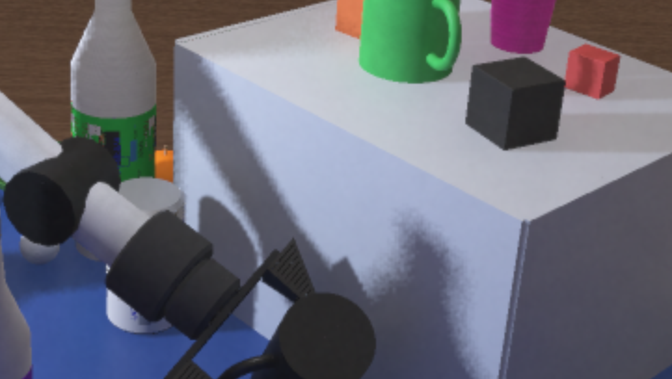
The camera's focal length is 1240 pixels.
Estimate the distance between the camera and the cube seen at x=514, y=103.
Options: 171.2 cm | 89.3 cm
89.3 cm
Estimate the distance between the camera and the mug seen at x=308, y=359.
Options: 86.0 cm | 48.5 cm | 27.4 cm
86.0 cm
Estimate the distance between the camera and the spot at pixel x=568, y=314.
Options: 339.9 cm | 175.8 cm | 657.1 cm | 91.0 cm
91.0 cm
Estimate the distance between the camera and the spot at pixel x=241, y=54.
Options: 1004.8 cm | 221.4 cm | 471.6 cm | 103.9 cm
103.9 cm
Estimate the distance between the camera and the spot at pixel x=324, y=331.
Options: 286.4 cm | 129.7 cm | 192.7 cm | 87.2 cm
87.2 cm
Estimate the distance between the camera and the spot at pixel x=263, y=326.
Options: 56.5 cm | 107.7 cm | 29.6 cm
107.7 cm
